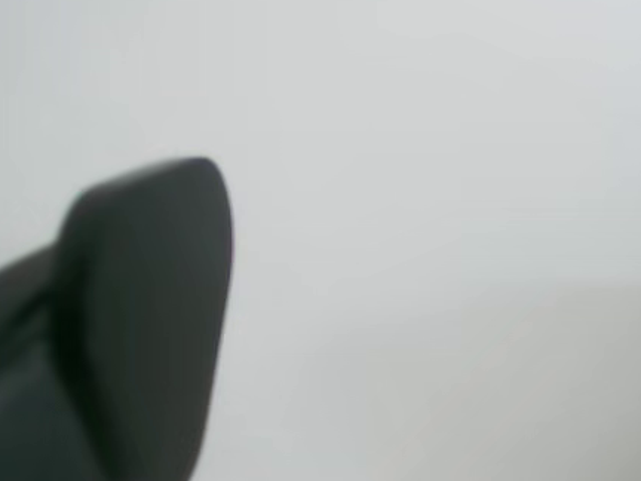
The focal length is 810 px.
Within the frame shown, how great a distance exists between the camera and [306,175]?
288 millimetres

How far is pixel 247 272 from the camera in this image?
0.289 meters

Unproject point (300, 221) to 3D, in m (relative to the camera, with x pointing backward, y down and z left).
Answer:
(-0.285, -0.006, 0.005)

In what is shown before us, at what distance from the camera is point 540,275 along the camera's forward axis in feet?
0.812

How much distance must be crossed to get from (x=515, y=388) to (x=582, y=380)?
21 millimetres

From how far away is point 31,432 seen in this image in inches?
3.14

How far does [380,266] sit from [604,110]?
0.090m

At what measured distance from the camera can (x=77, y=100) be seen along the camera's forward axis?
1.095 feet

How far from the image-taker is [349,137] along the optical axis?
0.285 metres

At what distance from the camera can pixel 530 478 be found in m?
0.236

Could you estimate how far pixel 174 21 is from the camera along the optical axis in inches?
12.76

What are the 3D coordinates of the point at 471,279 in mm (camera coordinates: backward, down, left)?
(-256, 13, -49)

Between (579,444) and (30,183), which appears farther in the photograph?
(30,183)

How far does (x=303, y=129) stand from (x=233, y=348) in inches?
3.13

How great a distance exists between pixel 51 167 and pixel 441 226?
15.7 cm

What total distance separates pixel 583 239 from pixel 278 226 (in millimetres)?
106

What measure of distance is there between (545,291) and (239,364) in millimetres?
107

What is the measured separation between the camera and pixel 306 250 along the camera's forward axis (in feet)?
0.925

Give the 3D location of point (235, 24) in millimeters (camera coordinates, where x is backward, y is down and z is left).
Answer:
(-313, -80, 29)
